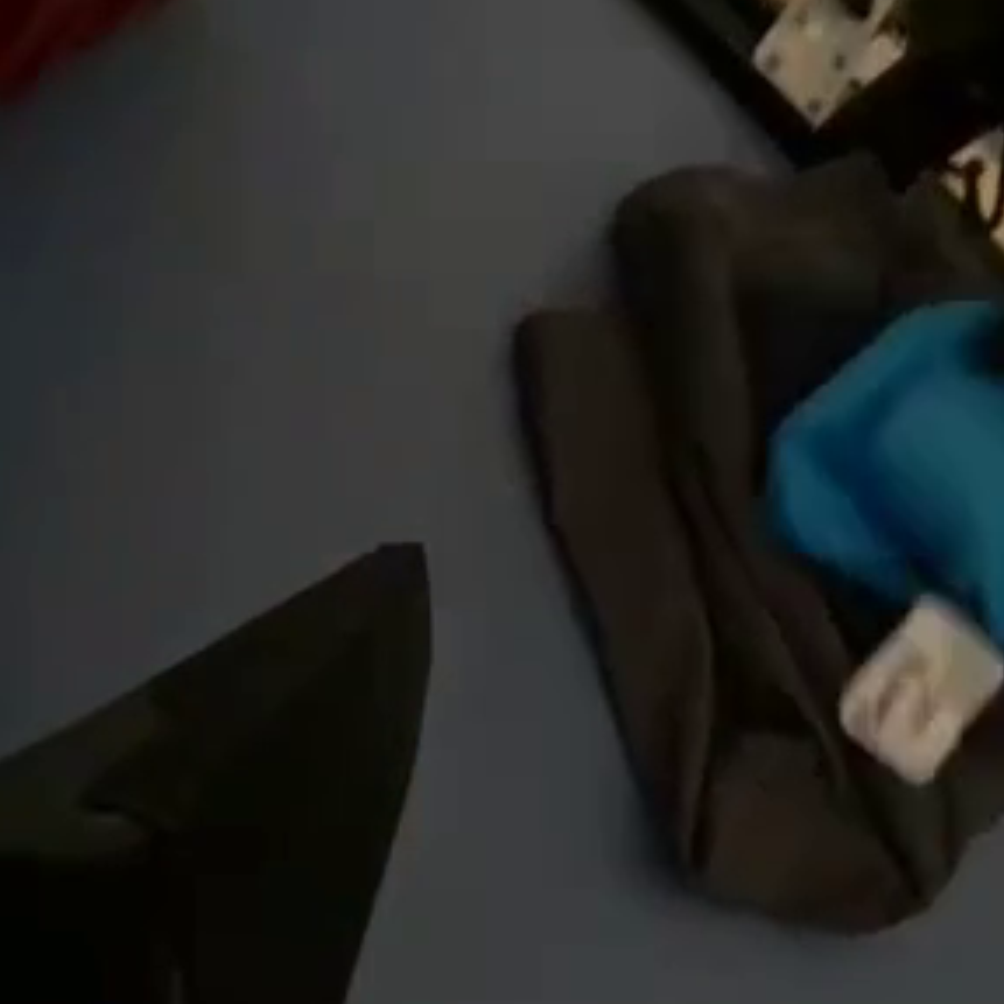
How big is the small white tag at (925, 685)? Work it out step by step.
Real size ≈ 5.4 cm
Edge pixels: (870, 755), (973, 626)
Size in pixels = sqrt((973 - 870)^2 + (755 - 626)^2) = 165 px
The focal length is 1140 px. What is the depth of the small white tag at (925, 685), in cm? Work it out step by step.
Depth = focal length * real size / size in pixels = 1140 * 5.4 / 165 = 37.3 cm
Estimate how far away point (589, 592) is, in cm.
37.7
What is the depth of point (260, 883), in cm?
7.0
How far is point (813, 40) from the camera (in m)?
0.62
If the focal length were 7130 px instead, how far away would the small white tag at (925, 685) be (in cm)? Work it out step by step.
Depth = focal length * real size / size in pixels = 7130 * 5.4 / 165 = 233.3 cm
